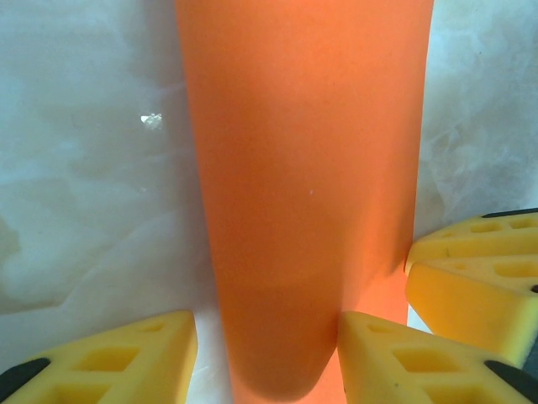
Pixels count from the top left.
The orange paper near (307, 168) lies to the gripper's right.
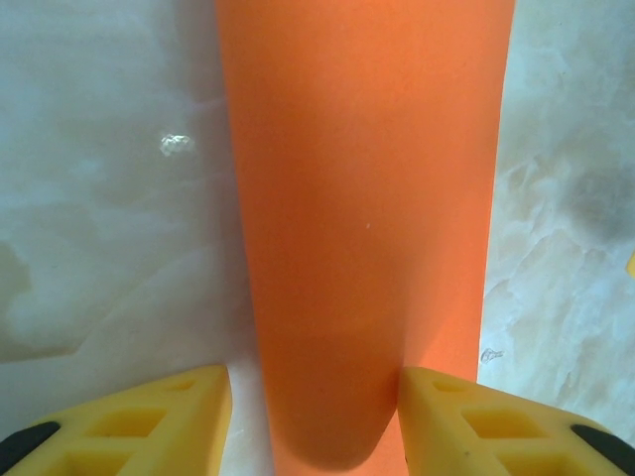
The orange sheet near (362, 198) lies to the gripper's right.
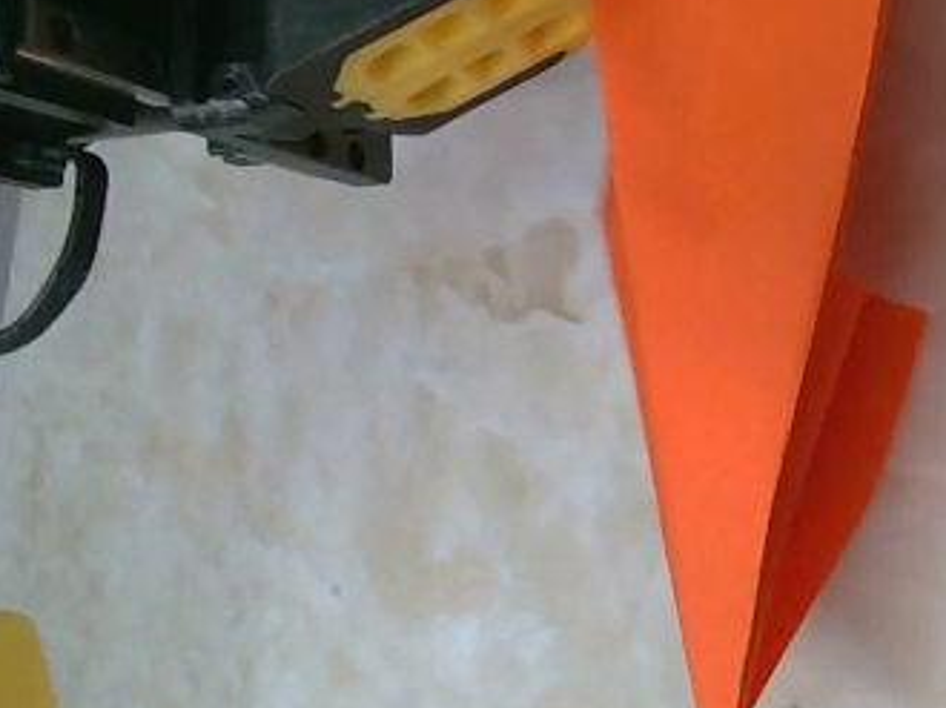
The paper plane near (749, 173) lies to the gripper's right.
